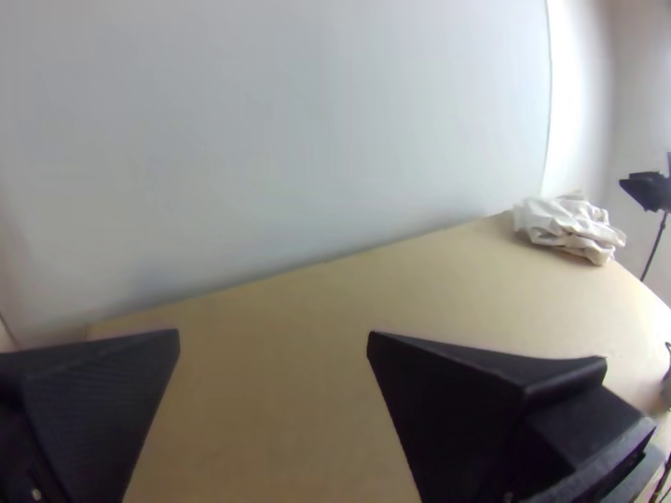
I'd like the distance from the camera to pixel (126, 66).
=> 0.402 m
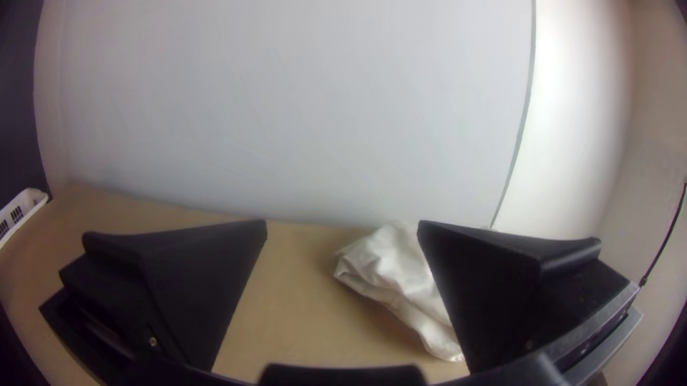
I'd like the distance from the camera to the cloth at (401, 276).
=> 0.362 m
